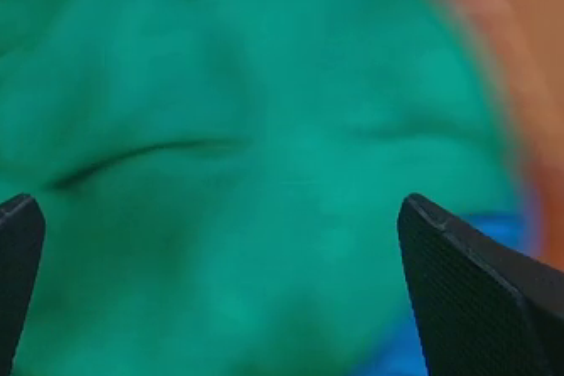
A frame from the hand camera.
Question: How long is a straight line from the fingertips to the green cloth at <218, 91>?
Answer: 2.2 inches

